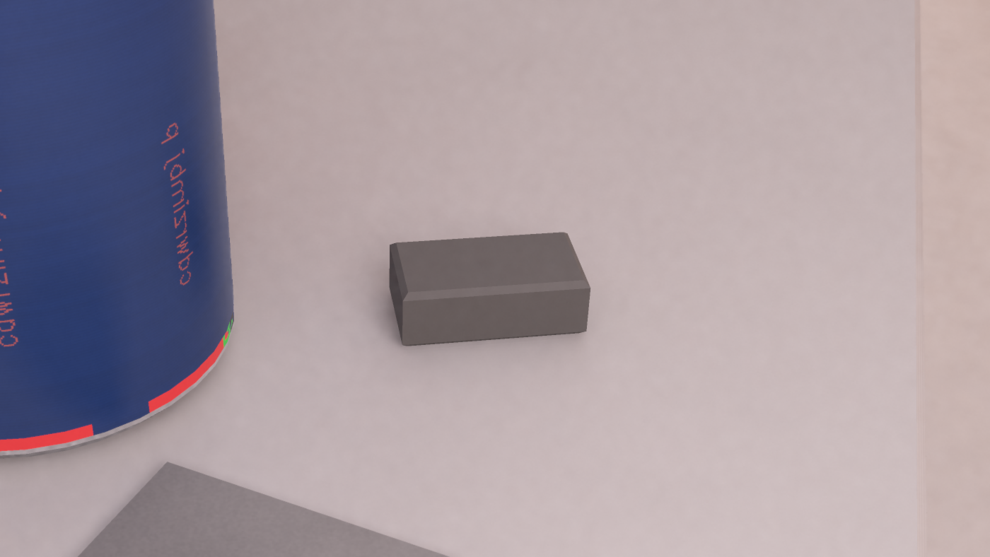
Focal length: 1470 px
1. Which has the larger depth value, the block at pixel (487, 288) or point (218, 555)?
the block at pixel (487, 288)
2. Depth of point (536, 211) minus depth of point (464, 401)? Roughly is fine.
0.06 m
3. How much is the distance from point (218, 555) to the block at pixel (487, 288)? Roughly is fine.
0.07 m
4. Between point (187, 520) and point (233, 266), which is nearer the lens?
point (187, 520)
5. How far is point (37, 367) from me, looking through this camera? Roughly is fine.
0.23 m
